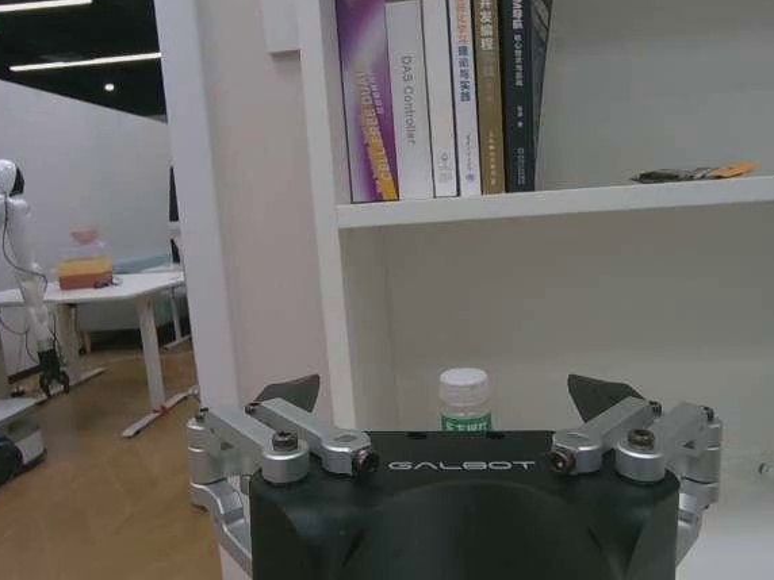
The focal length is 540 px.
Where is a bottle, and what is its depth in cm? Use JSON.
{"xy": [464, 391], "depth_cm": 41.6}
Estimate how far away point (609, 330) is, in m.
0.652
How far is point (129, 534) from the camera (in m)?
1.885
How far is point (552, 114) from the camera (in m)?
0.627
